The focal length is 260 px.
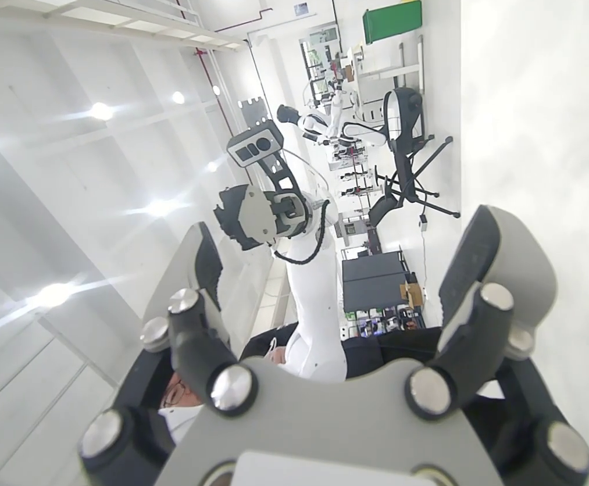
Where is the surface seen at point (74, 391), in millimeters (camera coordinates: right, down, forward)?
(-2603, 1736, 3917)

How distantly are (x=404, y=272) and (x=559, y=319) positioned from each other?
4.857 m

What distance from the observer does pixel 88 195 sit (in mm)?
4051

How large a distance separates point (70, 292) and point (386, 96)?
4.493 meters

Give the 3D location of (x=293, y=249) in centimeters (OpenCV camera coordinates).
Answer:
(0.3, 0.6, 40.5)

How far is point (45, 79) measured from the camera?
3737 mm

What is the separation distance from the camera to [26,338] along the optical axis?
3532mm

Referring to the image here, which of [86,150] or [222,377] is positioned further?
[86,150]

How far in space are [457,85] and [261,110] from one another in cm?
603.3

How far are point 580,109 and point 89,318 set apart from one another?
495.2 centimetres

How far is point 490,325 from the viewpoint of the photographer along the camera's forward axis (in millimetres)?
64

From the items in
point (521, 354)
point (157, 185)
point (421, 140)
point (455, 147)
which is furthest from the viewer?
point (157, 185)

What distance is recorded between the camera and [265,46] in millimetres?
5760

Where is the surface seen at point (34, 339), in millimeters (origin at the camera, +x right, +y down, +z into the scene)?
(-2858, 1021, 3595)

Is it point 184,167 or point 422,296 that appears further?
point 184,167

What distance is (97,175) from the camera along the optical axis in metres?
4.173

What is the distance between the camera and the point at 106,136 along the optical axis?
4301 mm

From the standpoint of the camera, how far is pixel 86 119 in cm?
410.7

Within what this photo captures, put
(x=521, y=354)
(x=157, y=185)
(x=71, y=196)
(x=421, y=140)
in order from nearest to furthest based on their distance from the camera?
1. (x=521, y=354)
2. (x=421, y=140)
3. (x=71, y=196)
4. (x=157, y=185)

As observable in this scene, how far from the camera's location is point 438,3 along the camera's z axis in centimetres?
143.5

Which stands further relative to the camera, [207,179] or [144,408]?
[207,179]

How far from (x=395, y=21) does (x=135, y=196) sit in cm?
451.9

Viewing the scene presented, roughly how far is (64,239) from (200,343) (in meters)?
4.697
